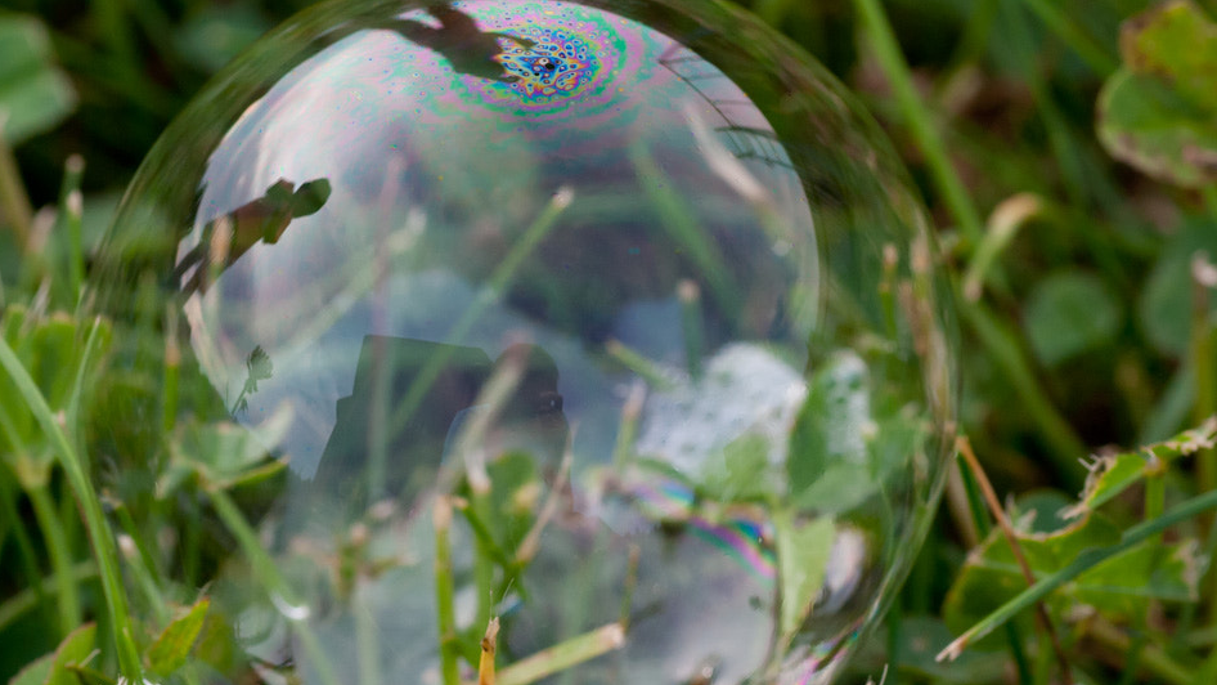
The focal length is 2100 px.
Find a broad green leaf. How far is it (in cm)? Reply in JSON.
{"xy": [1088, 590], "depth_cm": 17.2}
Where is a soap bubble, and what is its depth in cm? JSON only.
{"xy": [517, 388], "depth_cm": 17.7}
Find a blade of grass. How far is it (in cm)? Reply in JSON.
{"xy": [73, 477], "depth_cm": 16.4}
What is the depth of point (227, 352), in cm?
16.7
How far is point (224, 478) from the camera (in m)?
0.17
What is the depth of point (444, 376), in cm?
17.3
